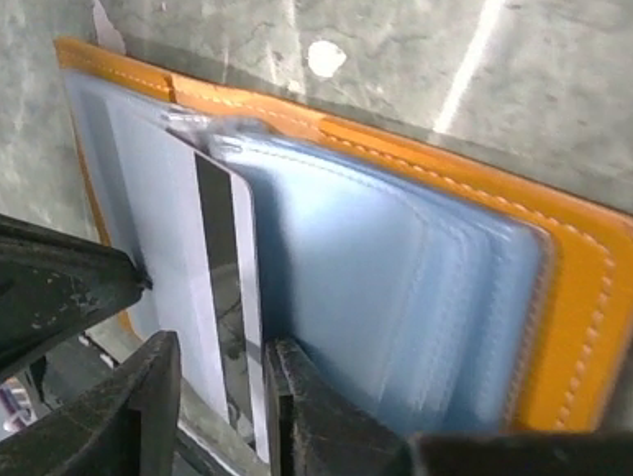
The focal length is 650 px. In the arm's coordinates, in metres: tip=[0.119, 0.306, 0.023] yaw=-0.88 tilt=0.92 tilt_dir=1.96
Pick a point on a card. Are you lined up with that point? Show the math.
Card: pixel (204, 248)
Going straight down, the gripper lands at: (243, 336)
Gap right in the picture: about -0.014 m
Gap up in the picture: about 0.016 m
Picture right, in the arm's axes = (cos(yaw), sin(yaw)) = (cos(-0.88), sin(-0.88)) = (0.637, -0.771)
Picture up, in the arm's axes = (-sin(yaw), cos(yaw)) = (0.771, 0.637)
Move = gap right * picture right + gap up * picture up = -0.014 * (0.637, -0.771) + 0.016 * (0.771, 0.637) = (0.003, 0.021) m
New position = tip + move = (0.119, 0.306) + (0.003, 0.021) = (0.122, 0.327) m
Length of the move = sqrt(0.003^2 + 0.021^2) = 0.021 m
Lined up (within 0.02 m)? 0.021 >= 0.02, so no
